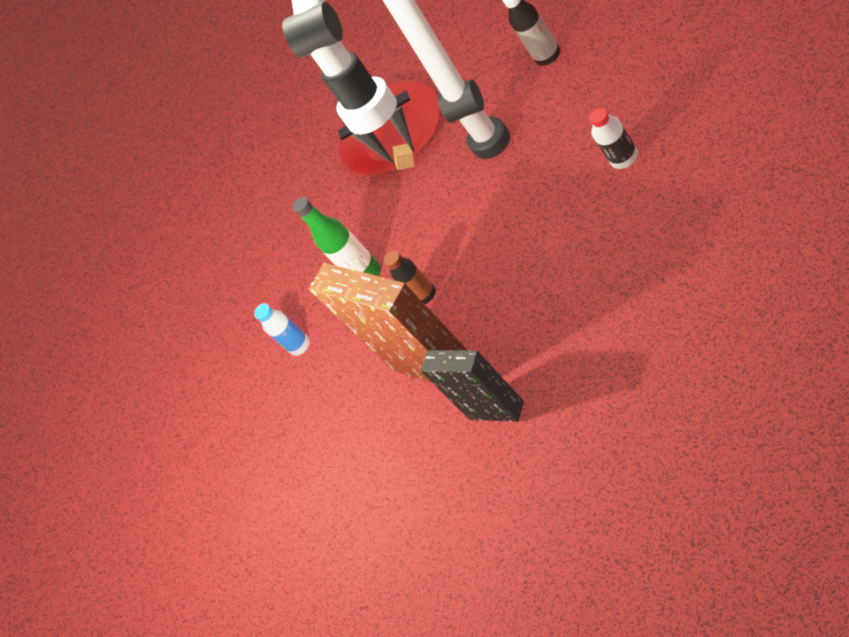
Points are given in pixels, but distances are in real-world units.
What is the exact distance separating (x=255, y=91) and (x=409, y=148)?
976 millimetres

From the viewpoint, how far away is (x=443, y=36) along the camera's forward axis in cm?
282.2

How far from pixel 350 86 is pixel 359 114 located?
4.6cm

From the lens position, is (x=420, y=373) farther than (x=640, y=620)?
Yes

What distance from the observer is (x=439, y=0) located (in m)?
2.89

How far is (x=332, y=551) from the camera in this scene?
2.30 meters

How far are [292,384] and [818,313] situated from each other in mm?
947

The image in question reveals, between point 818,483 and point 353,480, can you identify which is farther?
point 353,480

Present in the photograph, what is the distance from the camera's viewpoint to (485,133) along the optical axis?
2.55m

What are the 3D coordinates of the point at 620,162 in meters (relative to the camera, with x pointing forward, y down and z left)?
(2.402, -0.267, -0.336)

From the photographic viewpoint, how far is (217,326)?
271.0 centimetres

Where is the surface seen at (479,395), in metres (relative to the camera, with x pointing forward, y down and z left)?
(2.197, 0.121, -0.087)

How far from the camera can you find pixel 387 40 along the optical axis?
9.522ft

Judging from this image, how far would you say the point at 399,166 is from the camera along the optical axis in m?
2.15

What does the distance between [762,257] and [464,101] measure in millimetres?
612

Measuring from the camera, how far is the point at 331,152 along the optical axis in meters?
2.81

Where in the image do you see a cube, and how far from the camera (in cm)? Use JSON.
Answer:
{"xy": [403, 157], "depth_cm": 213.9}

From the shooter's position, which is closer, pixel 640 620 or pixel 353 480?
pixel 640 620
